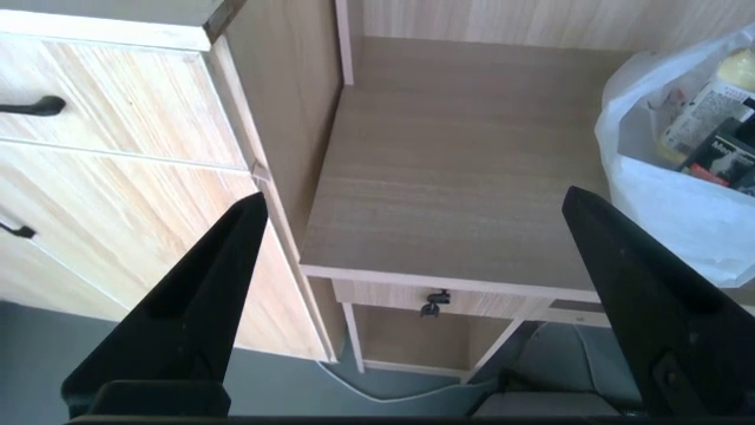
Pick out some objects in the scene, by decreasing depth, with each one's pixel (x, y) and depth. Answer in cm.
- light wooden cabinet: [461, 131], 57.6 cm
- yellowish plastic bottle: [722, 98], 46.5 cm
- black product package: [722, 158], 45.6 cm
- white plastic bag: [708, 226], 39.7 cm
- light wooden cabinet: [127, 131], 36.1 cm

